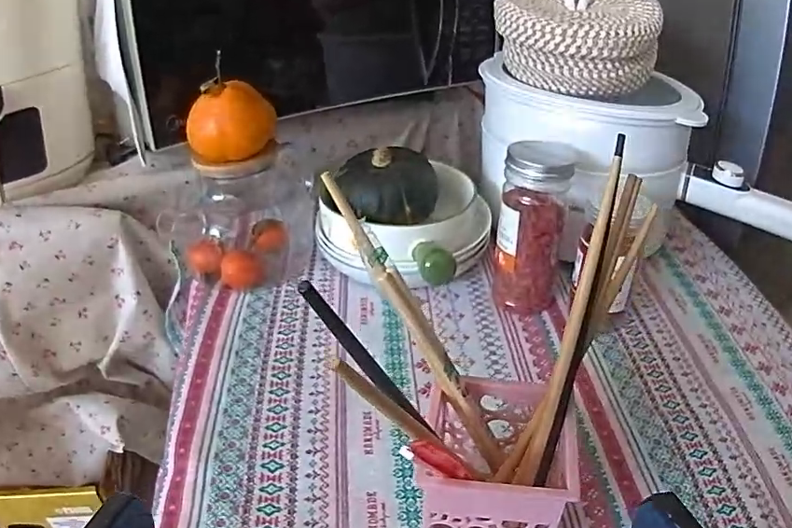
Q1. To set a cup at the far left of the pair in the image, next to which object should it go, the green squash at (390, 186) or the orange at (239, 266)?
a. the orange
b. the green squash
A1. a. the orange

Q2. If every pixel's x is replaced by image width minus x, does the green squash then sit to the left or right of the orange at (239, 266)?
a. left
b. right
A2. a. left

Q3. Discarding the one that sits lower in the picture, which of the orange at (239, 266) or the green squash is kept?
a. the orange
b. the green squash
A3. b. the green squash

